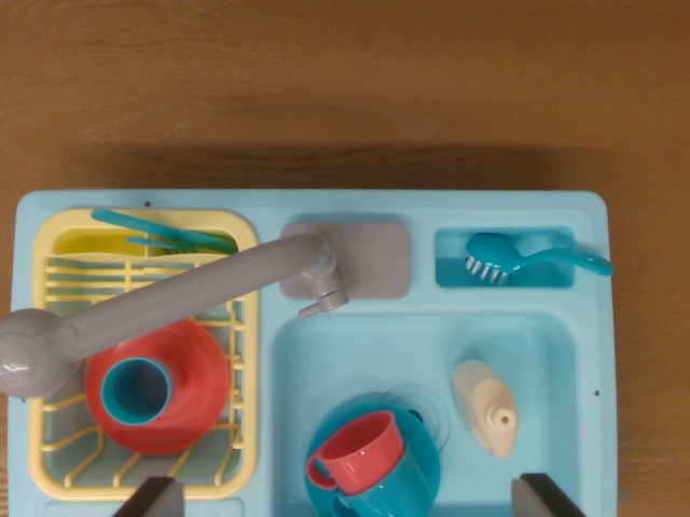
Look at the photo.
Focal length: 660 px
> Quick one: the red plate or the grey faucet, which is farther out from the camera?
the red plate
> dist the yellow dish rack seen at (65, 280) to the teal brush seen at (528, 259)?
30.8 cm
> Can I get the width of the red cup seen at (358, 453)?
5.6 cm
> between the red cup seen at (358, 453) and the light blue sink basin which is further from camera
the light blue sink basin
